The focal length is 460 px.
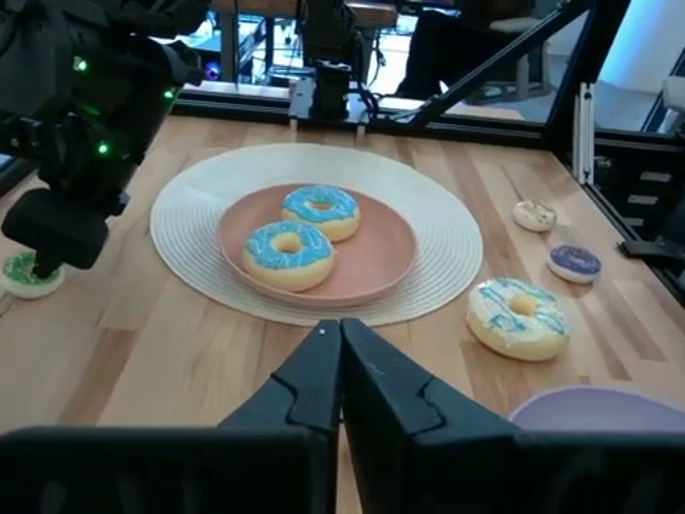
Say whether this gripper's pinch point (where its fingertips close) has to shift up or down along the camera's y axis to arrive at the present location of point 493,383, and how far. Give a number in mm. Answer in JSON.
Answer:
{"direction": "down", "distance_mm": 77}

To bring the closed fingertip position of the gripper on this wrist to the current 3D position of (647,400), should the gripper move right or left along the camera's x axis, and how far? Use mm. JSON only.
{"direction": "right", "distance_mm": 212}

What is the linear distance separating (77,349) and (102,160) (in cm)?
14.5

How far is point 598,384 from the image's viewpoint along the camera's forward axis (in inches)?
14.98

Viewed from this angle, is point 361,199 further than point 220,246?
Yes

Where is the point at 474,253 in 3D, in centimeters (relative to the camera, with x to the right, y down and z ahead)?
(13.8, -0.4, 50.4)

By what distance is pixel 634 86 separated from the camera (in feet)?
11.651

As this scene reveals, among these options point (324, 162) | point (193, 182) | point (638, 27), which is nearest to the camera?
point (193, 182)

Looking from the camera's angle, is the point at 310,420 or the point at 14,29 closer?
the point at 310,420

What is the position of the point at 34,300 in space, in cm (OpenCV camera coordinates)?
(-26.3, 3.7, 37.0)

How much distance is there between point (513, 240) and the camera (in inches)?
21.28

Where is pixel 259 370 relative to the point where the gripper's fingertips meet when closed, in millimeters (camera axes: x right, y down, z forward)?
(-64, 66, 235)

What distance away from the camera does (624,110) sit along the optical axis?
3.276m

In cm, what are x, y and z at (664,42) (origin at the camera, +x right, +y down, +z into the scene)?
(217.5, -146.1, 334.8)

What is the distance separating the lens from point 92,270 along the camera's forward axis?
16.13 inches

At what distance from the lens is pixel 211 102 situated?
76.7 centimetres

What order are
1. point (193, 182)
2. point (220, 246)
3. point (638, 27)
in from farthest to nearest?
point (638, 27) > point (193, 182) > point (220, 246)

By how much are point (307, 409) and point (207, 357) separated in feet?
1.007

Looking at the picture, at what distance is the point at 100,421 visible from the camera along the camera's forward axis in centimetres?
29.2

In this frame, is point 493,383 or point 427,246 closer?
point 493,383

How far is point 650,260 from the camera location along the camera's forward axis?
53.9cm

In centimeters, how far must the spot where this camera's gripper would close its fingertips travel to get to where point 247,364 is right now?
25.6

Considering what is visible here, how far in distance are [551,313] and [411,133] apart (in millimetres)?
450

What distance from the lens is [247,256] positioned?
405mm

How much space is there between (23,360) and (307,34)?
533mm

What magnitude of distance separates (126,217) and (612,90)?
13.271ft

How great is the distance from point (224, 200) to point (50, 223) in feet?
0.843
